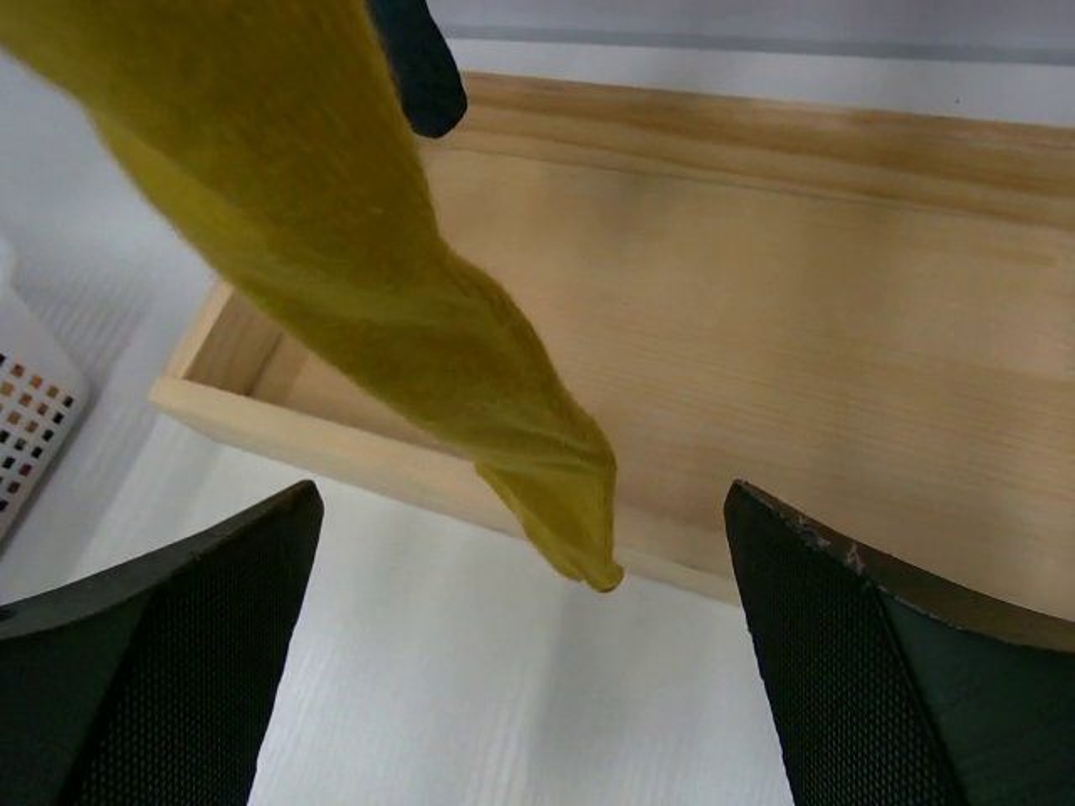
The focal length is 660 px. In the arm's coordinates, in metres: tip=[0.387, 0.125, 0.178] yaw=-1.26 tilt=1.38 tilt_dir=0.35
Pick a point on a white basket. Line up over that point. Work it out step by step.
White basket: pixel (42, 387)
Where the gripper would land: (593, 624)
Offset right in the picture ≈ -0.280 m
Offset up in the picture ≈ 0.120 m
Picture right, in the arm's axes = (cos(yaw), sin(yaw)) = (cos(-1.26), sin(-1.26)) = (0.306, -0.952)
Picture up, in the arm's axes = (-sin(yaw), cos(yaw)) = (0.952, 0.306)
Move = offset right * picture right + offset up * picture up = -0.280 * (0.306, -0.952) + 0.120 * (0.952, 0.306) = (0.029, 0.303) m
Target = tip + move = (0.387, 0.125) + (0.029, 0.303) = (0.416, 0.428) m
Length of the move = sqrt(0.029^2 + 0.303^2) = 0.304 m
Lined up to begin with (within 0.02 m)? 0.304 >= 0.02, so no
